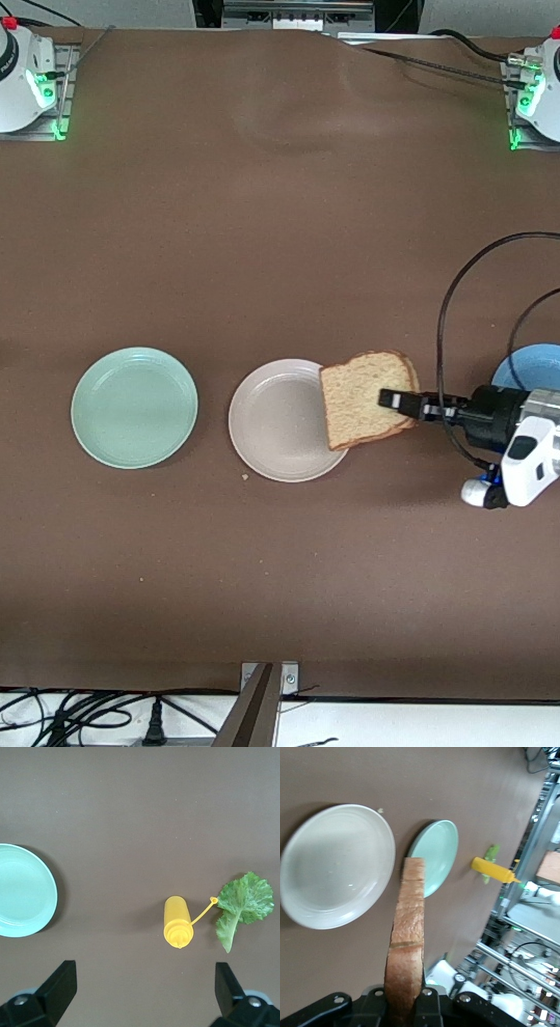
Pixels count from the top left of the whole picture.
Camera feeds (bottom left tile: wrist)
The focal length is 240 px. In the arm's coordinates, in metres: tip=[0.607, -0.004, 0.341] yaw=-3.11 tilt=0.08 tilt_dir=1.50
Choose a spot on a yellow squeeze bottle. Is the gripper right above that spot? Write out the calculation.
Yellow squeeze bottle: pixel (178, 920)
Going straight down, the gripper lands at: (157, 878)
Error right in the picture ~ 0.035 m
Error up in the picture ~ -0.044 m
Picture right, in the arm's axes = (cos(yaw), sin(yaw)) = (cos(-3.11), sin(-3.11)) = (-1.000, -0.032)
Picture up, in the arm's axes = (-sin(yaw), cos(yaw)) = (0.032, -1.000)
Move = error right * picture right + error up * picture up = 0.035 * (-1.000, -0.032) + (-0.044) * (0.032, -1.000) = (-0.036, 0.043) m
New position = tip + move = (0.607, -0.004) + (-0.036, 0.043) = (0.571, 0.039) m
Length of the move = sqrt((-0.036)**2 + 0.043**2) = 0.056 m
Lined up (within 0.02 m)? 0.056 >= 0.02, so no
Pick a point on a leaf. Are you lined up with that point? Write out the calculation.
Leaf: pixel (242, 906)
Going straight down, the gripper lands at: (157, 878)
Error right in the picture ~ 0.174 m
Error up in the picture ~ -0.057 m
Picture right, in the arm's axes = (cos(yaw), sin(yaw)) = (cos(-3.11), sin(-3.11)) = (-1.000, -0.032)
Picture up, in the arm's axes = (-sin(yaw), cos(yaw)) = (0.032, -1.000)
Move = error right * picture right + error up * picture up = 0.174 * (-1.000, -0.032) + (-0.057) * (0.032, -1.000) = (-0.176, 0.051) m
New position = tip + move = (0.607, -0.004) + (-0.176, 0.051) = (0.431, 0.047) m
Length of the move = sqrt((-0.176)**2 + 0.051**2) = 0.183 m
Lined up (within 0.02 m)? 0.183 >= 0.02, so no
